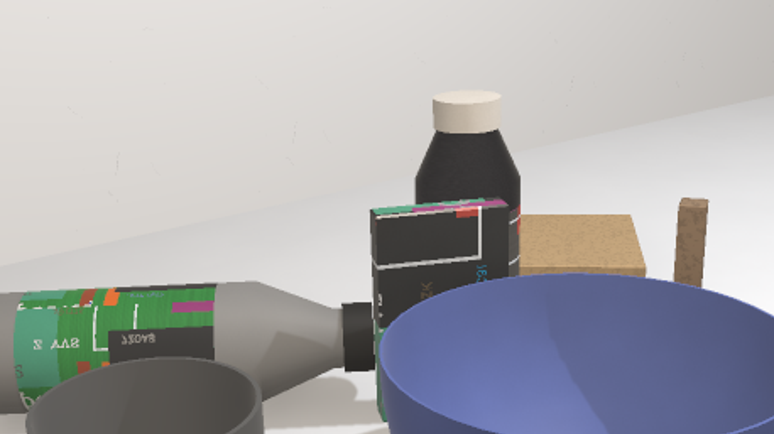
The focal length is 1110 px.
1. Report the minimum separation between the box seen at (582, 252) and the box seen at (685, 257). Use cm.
1.6 centimetres.
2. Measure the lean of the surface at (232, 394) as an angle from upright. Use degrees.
0°.
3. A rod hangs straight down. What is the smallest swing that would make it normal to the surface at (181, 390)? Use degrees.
89°.
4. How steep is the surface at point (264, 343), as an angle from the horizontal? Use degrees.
71°.
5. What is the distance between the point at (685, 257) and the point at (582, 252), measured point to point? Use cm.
6.5 centimetres.
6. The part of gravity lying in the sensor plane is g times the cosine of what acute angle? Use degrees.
17°.
